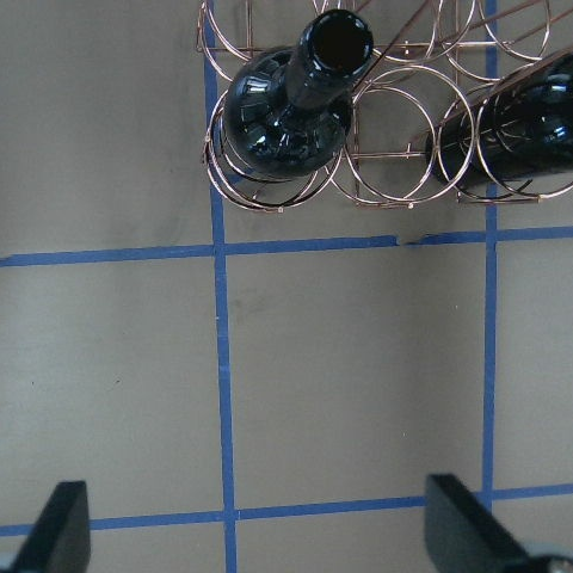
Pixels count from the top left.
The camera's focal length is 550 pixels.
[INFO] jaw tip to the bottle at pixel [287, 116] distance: 0.186 metres
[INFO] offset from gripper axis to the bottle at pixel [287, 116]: 0.025 metres right, 0.132 metres up
